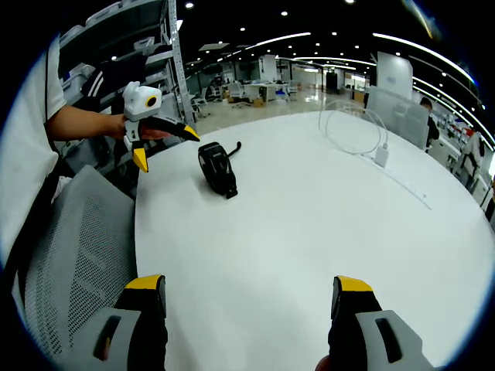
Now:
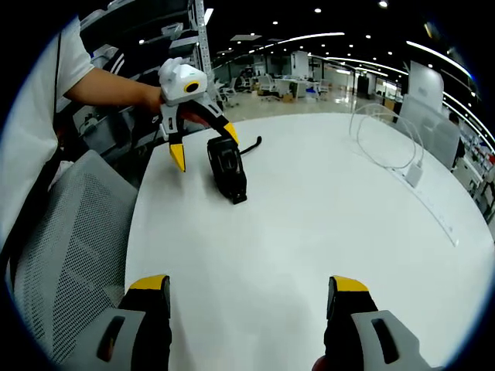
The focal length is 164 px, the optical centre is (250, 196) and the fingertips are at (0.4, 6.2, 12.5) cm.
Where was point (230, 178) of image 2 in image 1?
[221, 178]
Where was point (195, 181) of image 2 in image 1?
[188, 184]
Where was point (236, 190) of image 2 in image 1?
[227, 187]
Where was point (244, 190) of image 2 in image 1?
[234, 186]
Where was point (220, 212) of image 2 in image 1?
[215, 208]
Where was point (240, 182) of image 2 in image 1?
[231, 180]
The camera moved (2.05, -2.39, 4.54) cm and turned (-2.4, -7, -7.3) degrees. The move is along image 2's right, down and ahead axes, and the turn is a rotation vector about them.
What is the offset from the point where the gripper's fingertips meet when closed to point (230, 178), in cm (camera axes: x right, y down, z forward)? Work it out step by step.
Match in image 1: (221, 178)
Lens distortion: small
Corrected for the turn = (221, 178) rotated by (2.4, 7, 7.3) degrees = (244, 169)
Parallax in x = 244 − 230 = 14 px
Pixels from centre = 244 − 250 = -6 px
Depth = (focal length × move right − pixels from centre × move ahead) ÷ parallax = (164 × 2.05 − (-6) × 4.54) ÷ 14 = (336.2 − (-27.24)) ÷ 14 = 363.44 ÷ 14 = 26.0 cm
Right of the camera = (x − centre x) × depth ÷ focal length = (230 − 250) × 26.0 ÷ 164 = -3.2 cm
Down from the camera = (y − centre y) × depth ÷ focal length = (178 − 196) × 26.0 ÷ 164 = -2.9 cm
From the fingertips = (right, down, depth) − fingertips = (-3.2, -2.9, 26.0) − (0.4, 6.2, 12.5) = (-3.6, -9.1, 13.5) cm
Between the fingers? no
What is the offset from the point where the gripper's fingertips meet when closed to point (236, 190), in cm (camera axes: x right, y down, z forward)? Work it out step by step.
Match in image 1: (227, 187)
Lens distortion: small
Corrected for the turn = (227, 187) rotated by (2.4, 7, 7.3) degrees = (249, 179)
Parallax in x = 249 − 236 = 13 px
Pixels from centre = 249 − 250 = -1 px
Depth = (focal length × move right − pixels from centre × move ahead) ÷ parallax = (164 × 2.05 − (-1) × 4.54) ÷ 13 = (336.2 − (-4.54)) ÷ 13 = 340.74 ÷ 13 = 26.2 cm
Right of the camera = (x − centre x) × depth ÷ focal length = (236 − 250) × 26.2 ÷ 164 = -2.2 cm
Down from the camera = (y − centre y) × depth ÷ focal length = (190 − 196) × 26.2 ÷ 164 = -1.0 cm
From the fingertips = (right, down, depth) − fingertips = (-2.2, -1.0, 26.2) − (0.4, 6.2, 12.5) = (-2.6, -7.2, 13.7) cm
Between the fingers? no
